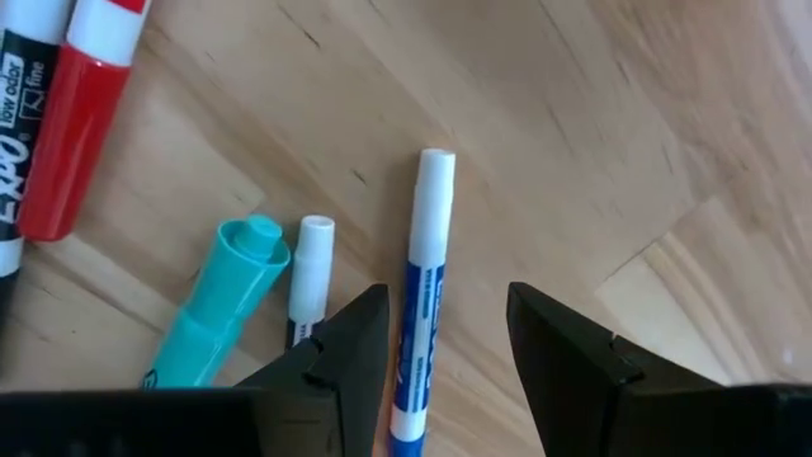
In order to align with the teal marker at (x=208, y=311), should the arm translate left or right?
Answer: I'm going with left.
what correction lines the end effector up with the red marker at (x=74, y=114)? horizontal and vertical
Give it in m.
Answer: Slide 0.082 m to the left and 0.048 m up.
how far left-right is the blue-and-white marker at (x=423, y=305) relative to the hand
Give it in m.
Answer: Best guess: 0.008 m to the left.
